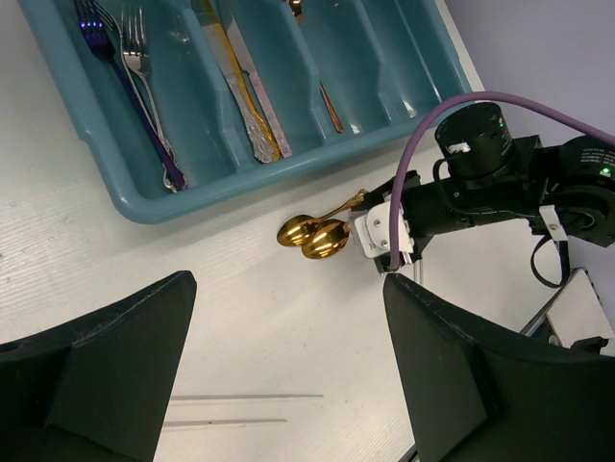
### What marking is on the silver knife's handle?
It has an ornate, raised decorative pattern.

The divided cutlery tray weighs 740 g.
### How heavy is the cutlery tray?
The cutlery tray weighs 740 g.

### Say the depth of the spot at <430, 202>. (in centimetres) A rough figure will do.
Roughly 38 cm.

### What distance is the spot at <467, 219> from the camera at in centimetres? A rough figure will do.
Roughly 37 cm.

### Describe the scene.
A blue-green divided tray holding forks, knives and other cutlery sits on a pale surface. Two shiny gold spoons lie below it, next to a black robot arm with a purple cable. Dark gripper fingers reach in from the bottom, with two thin pale sticks lying between them.

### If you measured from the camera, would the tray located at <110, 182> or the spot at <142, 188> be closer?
The tray located at <110, 182>.

